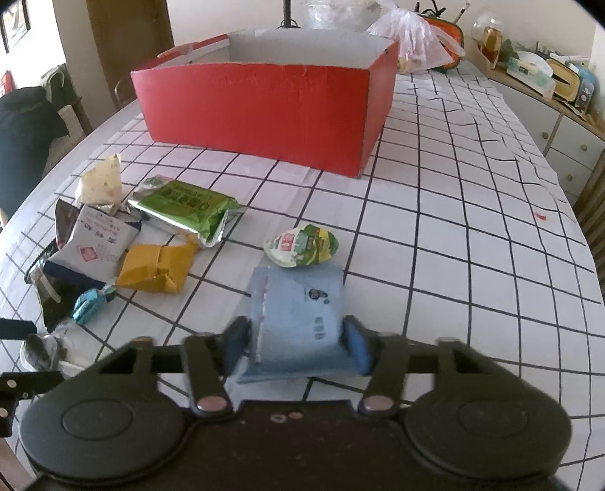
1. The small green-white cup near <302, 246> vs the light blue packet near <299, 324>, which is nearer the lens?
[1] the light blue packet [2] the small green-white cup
[1]
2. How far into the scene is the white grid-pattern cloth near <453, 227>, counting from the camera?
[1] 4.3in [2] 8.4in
[2]
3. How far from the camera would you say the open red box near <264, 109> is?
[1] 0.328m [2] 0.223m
[2]
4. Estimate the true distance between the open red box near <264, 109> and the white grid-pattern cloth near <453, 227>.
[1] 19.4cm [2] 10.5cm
[1]
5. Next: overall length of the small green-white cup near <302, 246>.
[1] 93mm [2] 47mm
[2]
